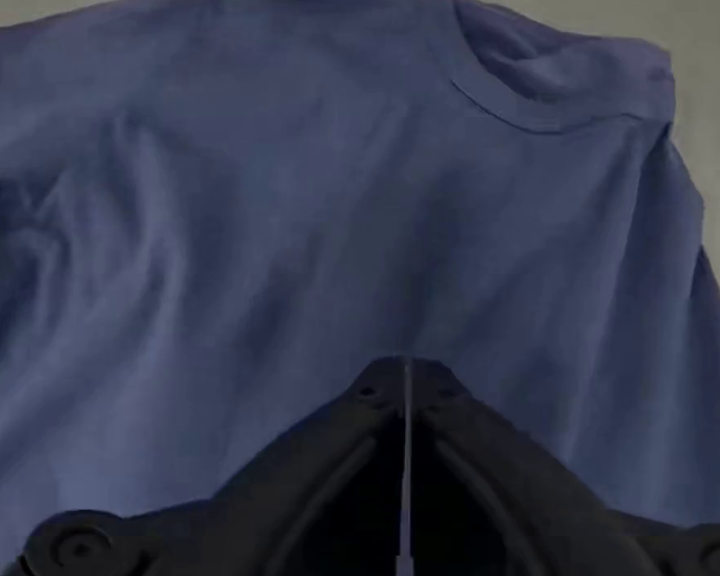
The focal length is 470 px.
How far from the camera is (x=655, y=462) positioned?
14.2cm

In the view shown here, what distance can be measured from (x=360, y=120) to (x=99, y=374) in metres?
0.15

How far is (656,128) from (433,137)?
11.1 cm

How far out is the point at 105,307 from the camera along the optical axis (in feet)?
0.55

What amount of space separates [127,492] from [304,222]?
119 mm

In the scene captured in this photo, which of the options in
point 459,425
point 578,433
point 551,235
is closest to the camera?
point 459,425

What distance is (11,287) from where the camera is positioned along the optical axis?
170mm

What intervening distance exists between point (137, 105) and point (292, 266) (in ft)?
0.39

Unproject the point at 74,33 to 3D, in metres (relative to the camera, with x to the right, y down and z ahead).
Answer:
(-0.185, -0.144, 0.227)

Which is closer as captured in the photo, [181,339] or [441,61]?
[181,339]

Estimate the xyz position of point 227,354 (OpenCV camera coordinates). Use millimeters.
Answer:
(-46, 24, 159)

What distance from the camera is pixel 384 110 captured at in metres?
0.19

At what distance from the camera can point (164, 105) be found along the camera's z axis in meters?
0.20

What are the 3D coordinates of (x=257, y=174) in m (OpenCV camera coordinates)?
(-0.043, -0.045, 0.186)

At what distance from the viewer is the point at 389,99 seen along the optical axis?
196 mm

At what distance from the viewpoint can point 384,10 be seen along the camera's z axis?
212 millimetres

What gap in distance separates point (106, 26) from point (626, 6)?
34.5 centimetres

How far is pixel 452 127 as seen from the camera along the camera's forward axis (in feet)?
0.62

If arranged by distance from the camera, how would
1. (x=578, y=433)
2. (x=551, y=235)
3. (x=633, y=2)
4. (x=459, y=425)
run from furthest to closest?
(x=633, y=2), (x=551, y=235), (x=578, y=433), (x=459, y=425)

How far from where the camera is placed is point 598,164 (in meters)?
0.18

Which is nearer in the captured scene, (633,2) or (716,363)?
(716,363)

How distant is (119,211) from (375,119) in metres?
0.12

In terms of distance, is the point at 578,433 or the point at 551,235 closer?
the point at 578,433
